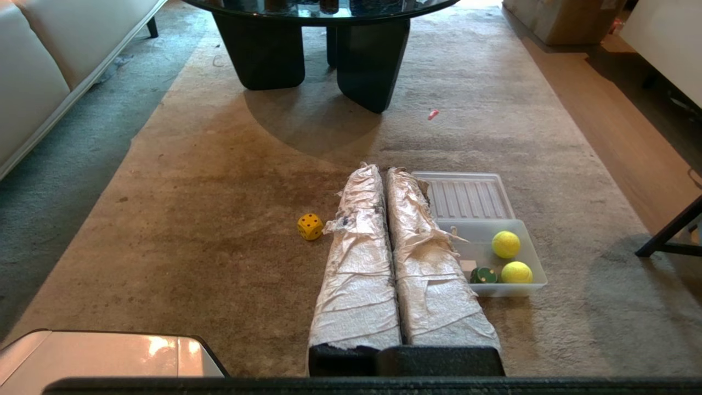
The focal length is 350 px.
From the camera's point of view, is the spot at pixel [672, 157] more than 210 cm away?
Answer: no
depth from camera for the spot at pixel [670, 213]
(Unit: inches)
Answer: 40.1 in
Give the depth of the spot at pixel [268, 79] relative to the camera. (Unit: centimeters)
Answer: 132.0 cm
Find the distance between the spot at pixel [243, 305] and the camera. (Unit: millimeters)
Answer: 787 mm
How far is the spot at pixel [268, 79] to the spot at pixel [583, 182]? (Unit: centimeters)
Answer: 112.8 cm
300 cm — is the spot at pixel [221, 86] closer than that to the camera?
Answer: yes
